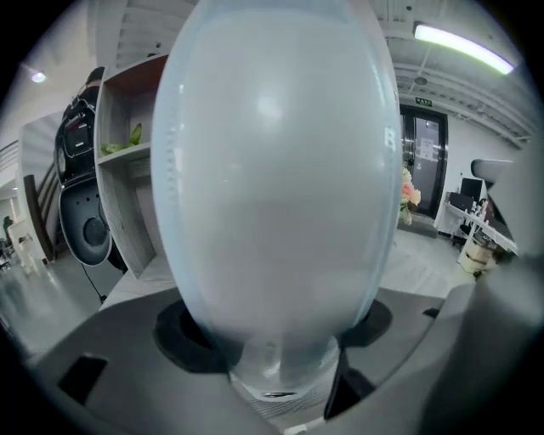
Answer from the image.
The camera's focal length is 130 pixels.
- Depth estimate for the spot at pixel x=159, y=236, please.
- 34.9 centimeters
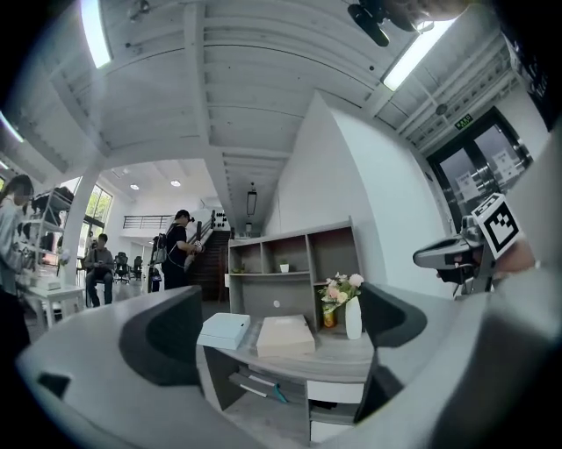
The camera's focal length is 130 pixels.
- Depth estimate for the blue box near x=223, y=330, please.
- 53.2 centimeters
